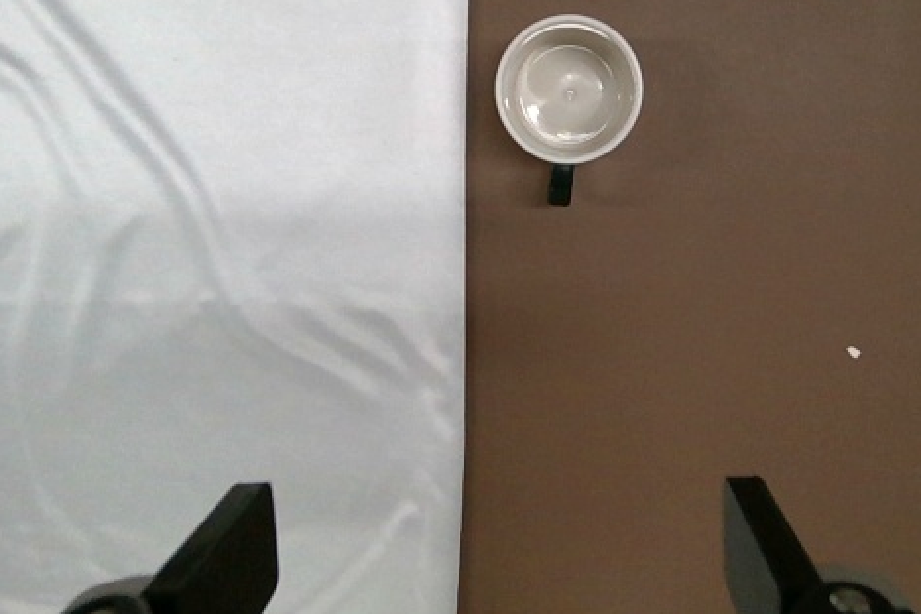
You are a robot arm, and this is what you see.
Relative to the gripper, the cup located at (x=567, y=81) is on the right.
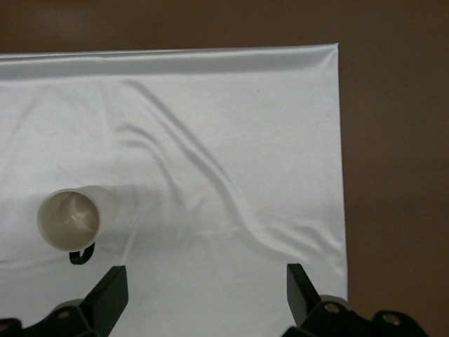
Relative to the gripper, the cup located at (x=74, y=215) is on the left.
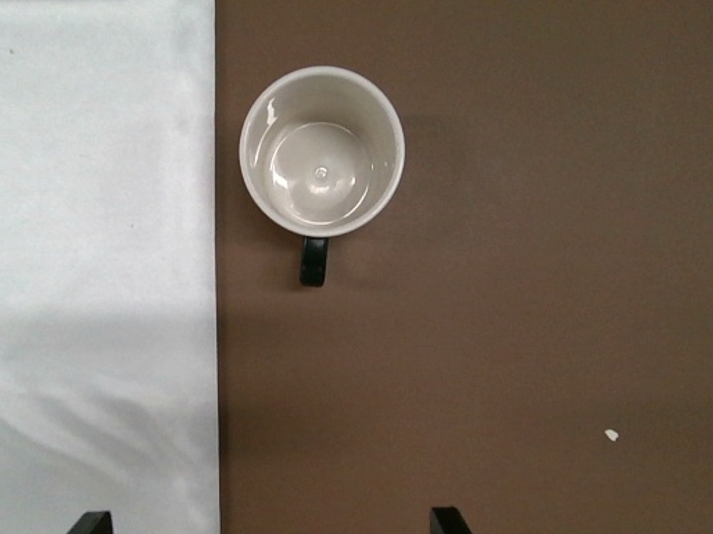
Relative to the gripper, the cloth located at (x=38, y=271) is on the left.
